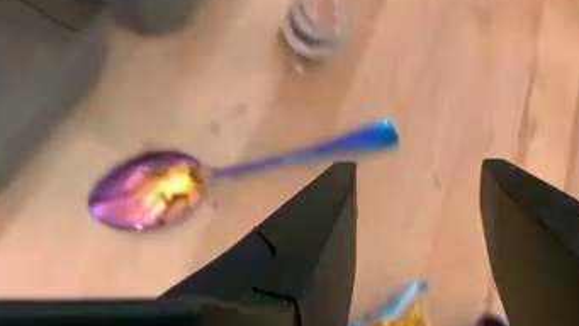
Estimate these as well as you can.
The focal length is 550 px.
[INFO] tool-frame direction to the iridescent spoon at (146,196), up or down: down
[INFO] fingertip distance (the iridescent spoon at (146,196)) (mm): 251
